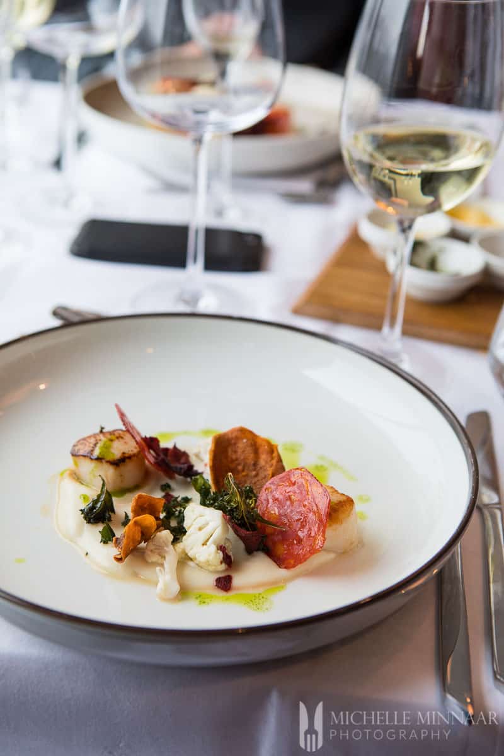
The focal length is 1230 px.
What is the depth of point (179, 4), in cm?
81.9
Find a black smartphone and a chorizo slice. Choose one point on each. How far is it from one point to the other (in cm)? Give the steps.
Black smartphone: pixel (167, 246), depth ≈ 90.6 cm
Chorizo slice: pixel (294, 516), depth ≈ 54.7 cm
Offset across the image ≈ 17.8 cm
Depth offset = 90.6 − 54.7 = 35.9 cm
Total distance = √(offset across the image² + depth offset²) = √(17.8² + 35.9²) = 40.1 cm
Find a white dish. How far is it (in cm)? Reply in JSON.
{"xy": [248, 150], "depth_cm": 103.5}
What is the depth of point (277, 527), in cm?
54.6
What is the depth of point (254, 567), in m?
0.545
